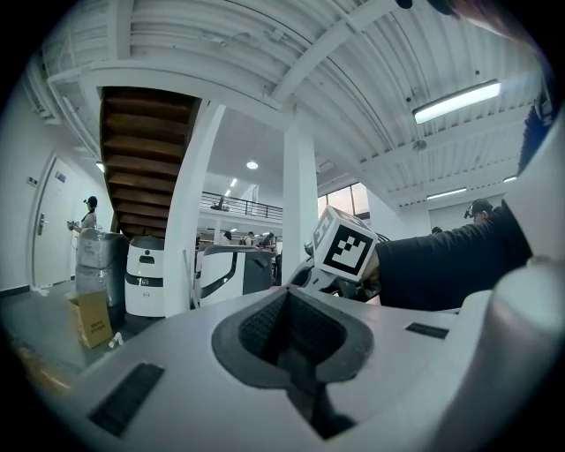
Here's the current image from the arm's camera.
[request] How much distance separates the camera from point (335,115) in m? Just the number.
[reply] 1.36
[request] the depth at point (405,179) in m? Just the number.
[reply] 2.58
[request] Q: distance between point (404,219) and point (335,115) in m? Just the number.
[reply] 4.98
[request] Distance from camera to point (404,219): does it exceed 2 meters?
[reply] Yep.
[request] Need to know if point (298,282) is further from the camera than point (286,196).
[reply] Nope.
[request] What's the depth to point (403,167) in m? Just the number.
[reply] 2.15
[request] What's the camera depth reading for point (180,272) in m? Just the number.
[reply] 0.75
